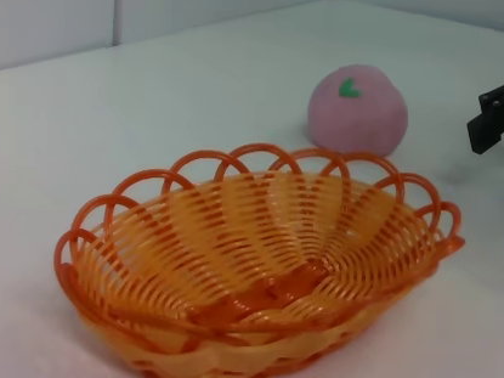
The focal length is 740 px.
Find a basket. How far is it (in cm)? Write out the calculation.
Location: (245, 274)
Opposite edges: (61, 285), (458, 235)
Size in pixels = sqrt((458 - 61)^2 + (285 - 235)^2) = 400 px
Real size ≈ 15.7 cm
Distance from the camera = focal length * real size / size in pixels = 740 * 15.7 / 400 = 29.0 cm
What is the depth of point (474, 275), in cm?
34.4
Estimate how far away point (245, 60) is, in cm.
63.5
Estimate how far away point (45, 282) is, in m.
0.308
